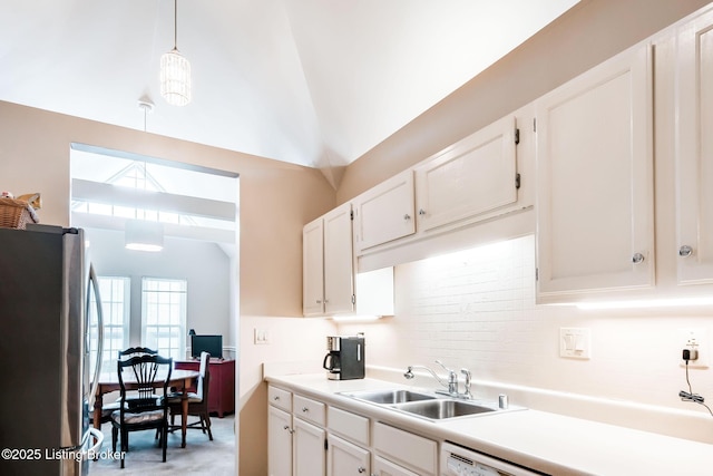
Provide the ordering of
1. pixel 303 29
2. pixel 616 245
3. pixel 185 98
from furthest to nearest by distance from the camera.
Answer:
pixel 303 29 → pixel 185 98 → pixel 616 245

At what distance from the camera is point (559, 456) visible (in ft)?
4.25

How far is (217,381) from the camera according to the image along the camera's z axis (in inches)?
253

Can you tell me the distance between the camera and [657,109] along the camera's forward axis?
1.28 m

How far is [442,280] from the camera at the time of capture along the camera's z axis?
8.66ft

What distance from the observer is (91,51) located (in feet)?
8.98

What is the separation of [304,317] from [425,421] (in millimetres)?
1946

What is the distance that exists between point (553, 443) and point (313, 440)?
1.53m

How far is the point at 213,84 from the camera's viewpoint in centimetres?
312

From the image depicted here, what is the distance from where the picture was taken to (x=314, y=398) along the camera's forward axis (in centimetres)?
262

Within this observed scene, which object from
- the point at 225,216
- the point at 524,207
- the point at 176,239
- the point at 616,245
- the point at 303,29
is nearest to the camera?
the point at 616,245

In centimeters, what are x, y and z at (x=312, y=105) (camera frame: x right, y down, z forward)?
(-32, -96, 334)

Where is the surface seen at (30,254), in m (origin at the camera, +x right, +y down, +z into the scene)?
(-1.26, 0.06, 1.77)

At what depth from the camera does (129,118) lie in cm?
310

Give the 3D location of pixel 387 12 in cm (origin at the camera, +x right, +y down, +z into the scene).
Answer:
(16, -119, 244)

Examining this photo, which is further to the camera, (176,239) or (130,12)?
(176,239)

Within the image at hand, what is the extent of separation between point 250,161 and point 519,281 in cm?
226

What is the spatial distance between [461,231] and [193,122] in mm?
2174

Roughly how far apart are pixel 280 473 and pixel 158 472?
157cm

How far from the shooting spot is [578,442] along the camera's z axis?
1446 millimetres

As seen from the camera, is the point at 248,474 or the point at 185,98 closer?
the point at 185,98

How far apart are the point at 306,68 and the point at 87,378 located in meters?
2.23

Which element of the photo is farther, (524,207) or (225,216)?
(225,216)
